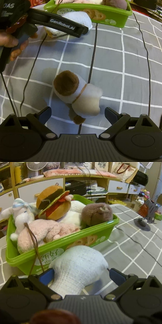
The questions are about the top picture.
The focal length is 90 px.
Find the real distance, not the image one, between the basket @ <118, 18> and point <137, 72>. (Unit: inches) Answer in JSON.
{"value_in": 5.9}
What's the range from the camera to the basket @ <118, 18>? (Unit: inches) Answer in JSON.
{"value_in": 7.6}
What's the camera depth reading for point <137, 60>? (Unit: inches) Answer in JSON.
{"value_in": 7.2}
distance from camera to point <16, 98>? (Unit: inches) Answer in JSON.
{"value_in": 6.9}
Which one is more distant from the lens: point <137, 72> or point <81, 154>? Answer in JSON.
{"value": "point <137, 72>"}
Give me the depth of point <93, 30>. (Unit: inches) Answer in JSON.
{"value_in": 8.7}
Point <12, 82> — depth? (Unit: inches) Answer in JSON.
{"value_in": 7.4}
